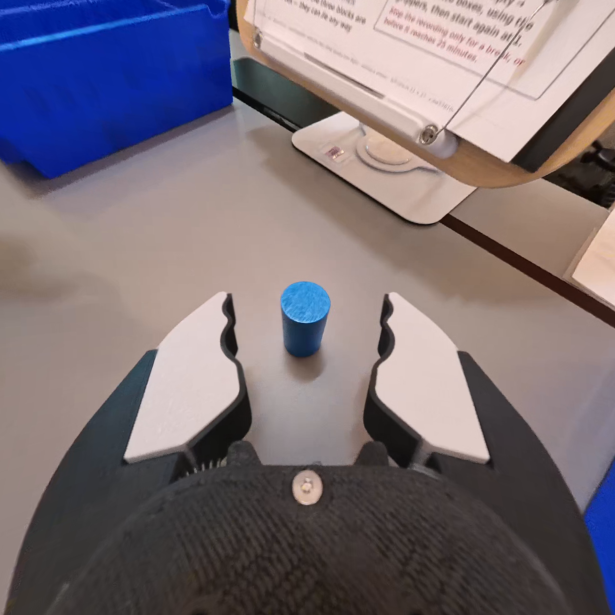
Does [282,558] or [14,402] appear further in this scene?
[14,402]

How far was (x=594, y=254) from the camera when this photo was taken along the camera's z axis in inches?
10.62

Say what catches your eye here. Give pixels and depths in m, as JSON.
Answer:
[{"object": "grey table", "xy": [150, 239], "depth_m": 0.250}, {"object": "blue cylinder", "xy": [304, 318], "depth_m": 0.149}, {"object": "blue bin", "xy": [110, 83], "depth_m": 0.266}]

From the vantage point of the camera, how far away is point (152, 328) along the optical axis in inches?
8.06

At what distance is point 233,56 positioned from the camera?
18.78 inches

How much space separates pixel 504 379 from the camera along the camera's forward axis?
7.86 inches

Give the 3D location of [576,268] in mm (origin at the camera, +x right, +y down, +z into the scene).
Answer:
(268, -38, 257)

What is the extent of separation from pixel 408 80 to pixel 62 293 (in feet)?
1.025

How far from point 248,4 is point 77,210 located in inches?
10.47

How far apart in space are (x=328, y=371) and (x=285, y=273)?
98 mm

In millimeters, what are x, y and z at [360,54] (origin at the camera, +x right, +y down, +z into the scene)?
(40, -191, 195)

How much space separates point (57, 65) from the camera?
0.231 m

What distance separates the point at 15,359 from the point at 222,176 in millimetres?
250

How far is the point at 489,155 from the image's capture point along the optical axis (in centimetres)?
16.8

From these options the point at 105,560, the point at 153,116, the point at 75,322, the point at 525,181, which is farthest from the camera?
the point at 153,116

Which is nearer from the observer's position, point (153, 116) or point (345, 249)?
point (345, 249)

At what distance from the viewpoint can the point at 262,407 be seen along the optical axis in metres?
0.181

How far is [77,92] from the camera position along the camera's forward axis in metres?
0.253
